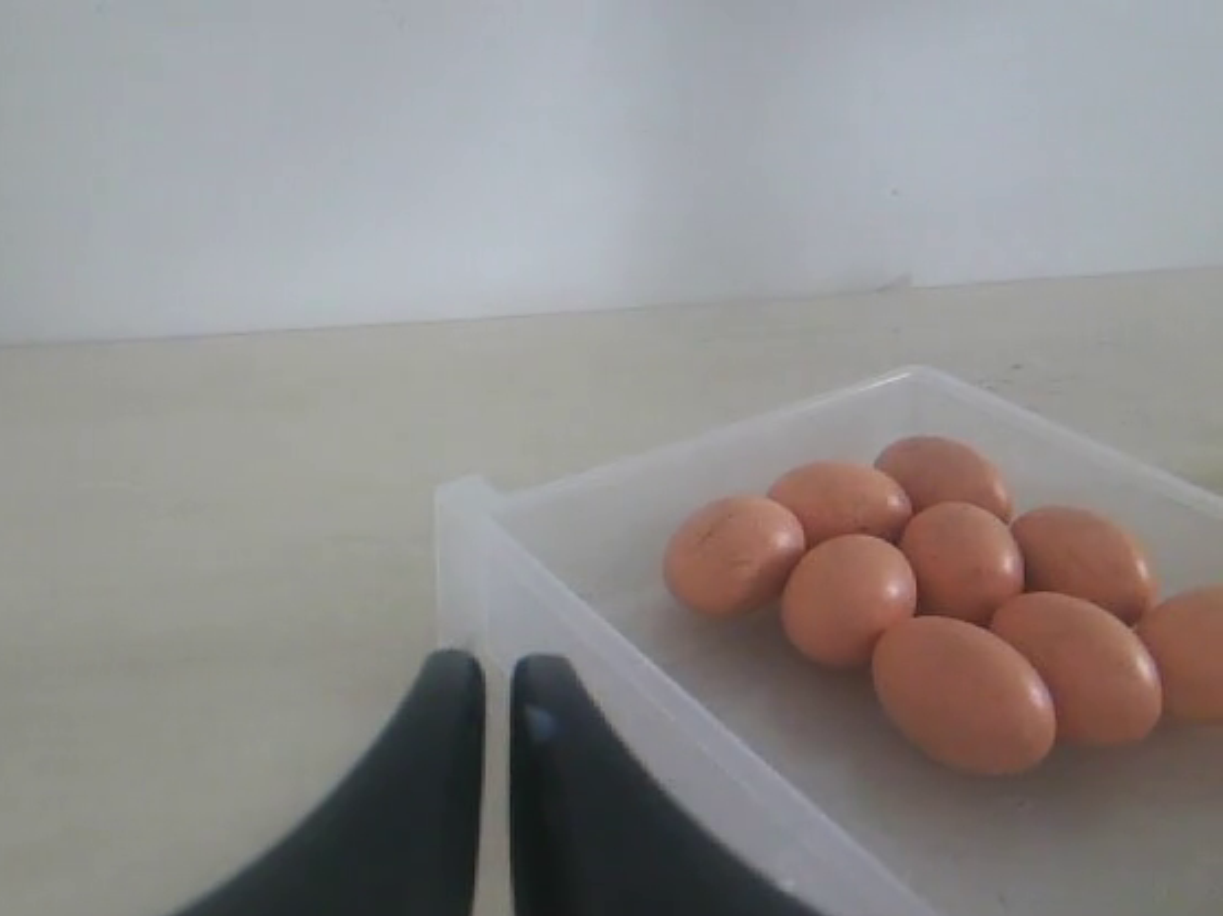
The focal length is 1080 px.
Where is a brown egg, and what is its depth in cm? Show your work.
Pixel: (954, 685)
Endpoints: (915, 745), (1012, 648)
Size in the image = √((1012 − 915)² + (745 − 648)²) = 137 px
True size ≈ 4.1 cm
Distance = focal length × true size ÷ size in the image = 1080 × 4.1 ÷ 137 = 32.3 cm
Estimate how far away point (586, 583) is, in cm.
41.3
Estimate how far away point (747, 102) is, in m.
0.63
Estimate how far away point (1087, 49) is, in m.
0.64
